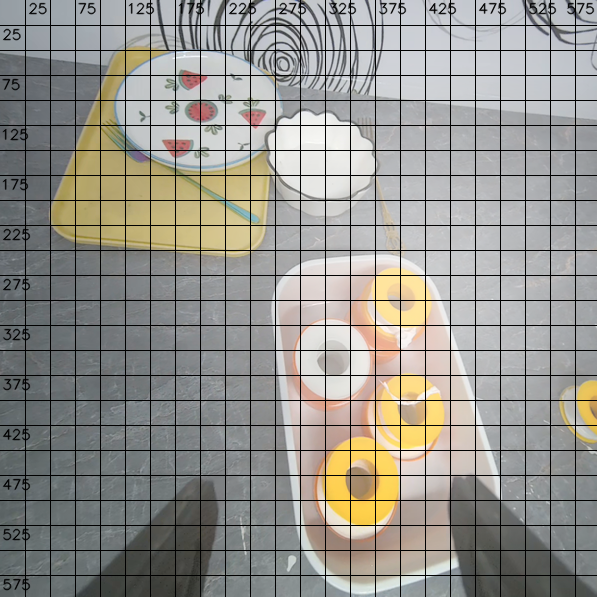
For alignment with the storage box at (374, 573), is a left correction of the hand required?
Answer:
no
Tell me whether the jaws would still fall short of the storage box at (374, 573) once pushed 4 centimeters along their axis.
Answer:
yes
